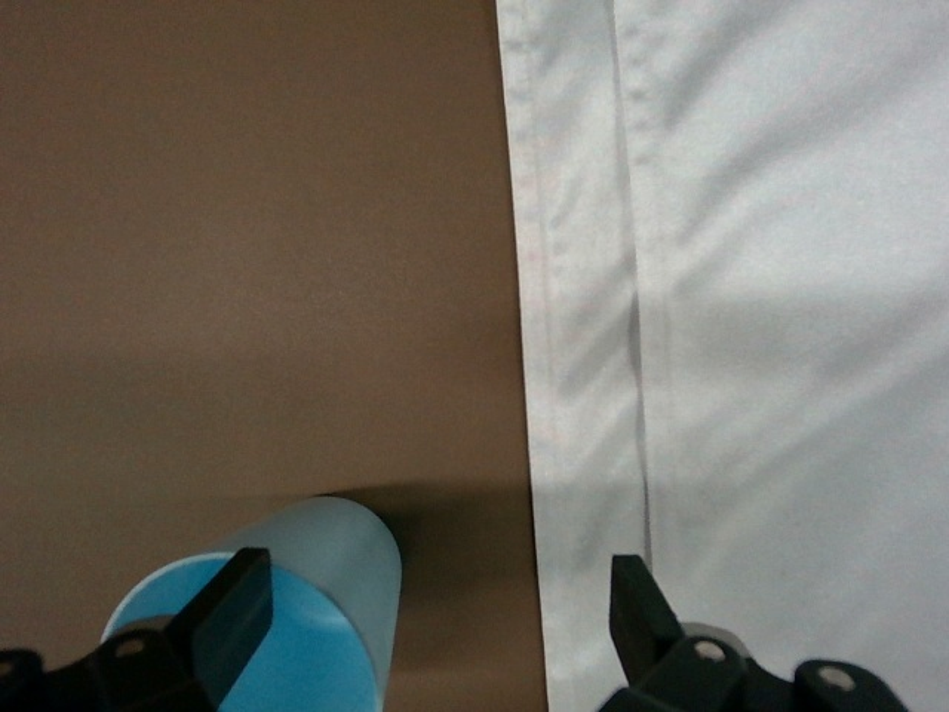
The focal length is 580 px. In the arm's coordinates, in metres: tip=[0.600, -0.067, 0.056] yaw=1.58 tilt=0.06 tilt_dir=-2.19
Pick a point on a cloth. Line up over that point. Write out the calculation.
Cloth: pixel (730, 174)
Spot straight below the gripper: (460, 514)
Offset right in the image ≈ 0.101 m
Offset up in the image ≈ 0.126 m
Image right, in the arm's axes = (cos(yaw), sin(yaw)) = (cos(1.58), sin(1.58)) = (-0.009, 1.000)
Image up, in the arm's axes = (-sin(yaw), cos(yaw)) = (-1.000, -0.009)
Move = offset right × image right + offset up × image up = 0.101 × (-0.009, 1.000) + 0.126 × (-1.000, -0.009) = (-0.127, 0.100) m
New position = tip + move = (0.600, -0.067) + (-0.127, 0.100) = (0.473, 0.033) m
Length of the move = √((-0.127)² + 0.100²) = 0.162 m
Lined up already (within 0.02 m)? 0.162 ≥ 0.02, so no
